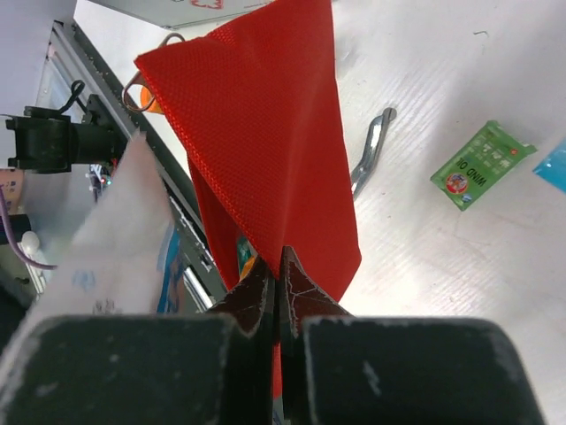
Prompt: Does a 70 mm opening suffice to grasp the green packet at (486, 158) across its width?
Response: Yes

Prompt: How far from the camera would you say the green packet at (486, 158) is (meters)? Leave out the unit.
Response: 0.234

